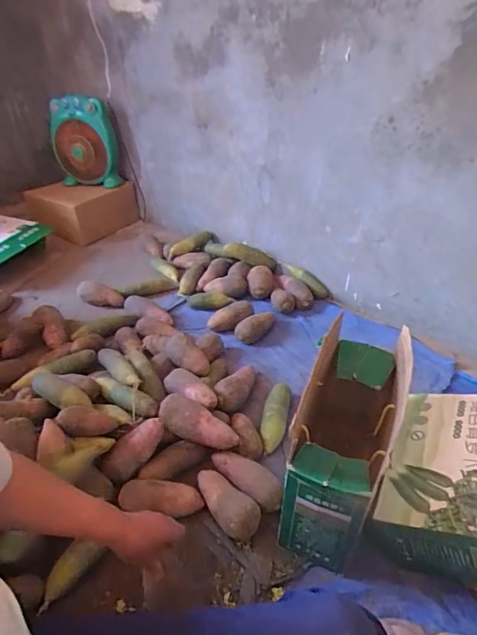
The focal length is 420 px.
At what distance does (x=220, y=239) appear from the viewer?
5.352 ft

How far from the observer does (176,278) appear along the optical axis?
1.500 meters

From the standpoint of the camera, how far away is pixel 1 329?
116.7 cm

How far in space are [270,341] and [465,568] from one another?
2.439 ft

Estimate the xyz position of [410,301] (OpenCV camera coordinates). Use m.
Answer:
(0.525, -0.048, 1.295)

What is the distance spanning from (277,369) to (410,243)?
0.528 meters

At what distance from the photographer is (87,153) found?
1.520 meters

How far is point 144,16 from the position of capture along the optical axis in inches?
46.54

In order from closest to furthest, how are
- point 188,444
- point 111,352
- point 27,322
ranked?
point 188,444
point 111,352
point 27,322

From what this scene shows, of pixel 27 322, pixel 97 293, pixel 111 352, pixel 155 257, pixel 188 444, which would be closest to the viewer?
pixel 188 444

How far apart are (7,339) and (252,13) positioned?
1.078 metres

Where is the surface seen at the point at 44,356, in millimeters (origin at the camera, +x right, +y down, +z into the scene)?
(-510, 103, 1115)

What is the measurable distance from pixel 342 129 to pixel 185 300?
2.287 feet

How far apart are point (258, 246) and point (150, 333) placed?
1.732 ft

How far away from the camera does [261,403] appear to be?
1.090 meters

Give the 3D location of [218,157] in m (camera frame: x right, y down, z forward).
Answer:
(-0.070, -0.547, 1.447)

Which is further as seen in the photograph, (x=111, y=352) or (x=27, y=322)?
(x=27, y=322)

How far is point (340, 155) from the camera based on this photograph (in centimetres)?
122.4

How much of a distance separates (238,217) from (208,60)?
1.669ft

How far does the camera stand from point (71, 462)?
77.8 cm

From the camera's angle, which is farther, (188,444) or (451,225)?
(451,225)

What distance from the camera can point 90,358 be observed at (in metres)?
1.076
